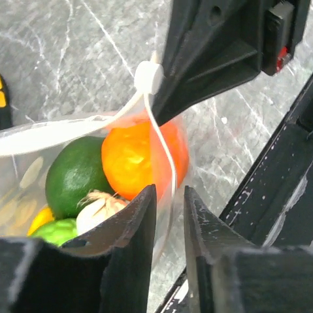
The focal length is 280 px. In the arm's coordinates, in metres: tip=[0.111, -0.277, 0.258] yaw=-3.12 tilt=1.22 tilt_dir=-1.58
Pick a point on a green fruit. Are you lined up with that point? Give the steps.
Green fruit: at (72, 172)
Spot straight below the gripper: (163, 230)
Offset right in the picture ≈ -0.082 m
Offset up in the picture ≈ 0.035 m
Picture right, in the arm's axes = (cos(yaw), sin(yaw)) = (cos(-3.12), sin(-3.12)) = (-1.000, -0.022)
Picture up, in the arm's axes = (-sin(yaw), cos(yaw)) = (0.022, -1.000)
Move = offset right × picture right + offset up × picture up = -0.082 × (-1.000, -0.022) + 0.035 × (0.022, -1.000) = (0.083, -0.033) m
Target = tip + move = (0.111, -0.277) + (0.083, -0.033) = (0.194, -0.310) m
Distance to move = √(0.083² + (-0.033)²) = 0.089 m
Lined up (within 0.02 m)? 0.089 ≥ 0.02, so no
